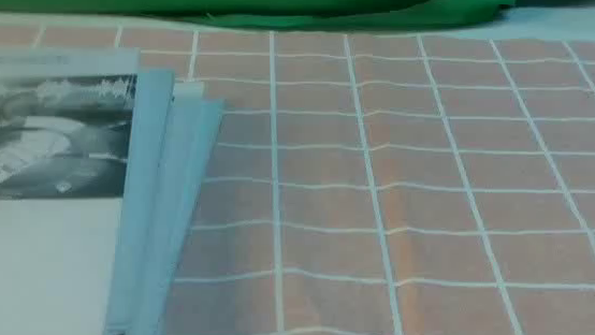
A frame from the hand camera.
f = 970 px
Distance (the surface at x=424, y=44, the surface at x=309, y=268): 249 mm
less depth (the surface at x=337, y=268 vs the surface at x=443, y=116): the surface at x=337, y=268
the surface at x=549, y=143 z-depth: 492 mm
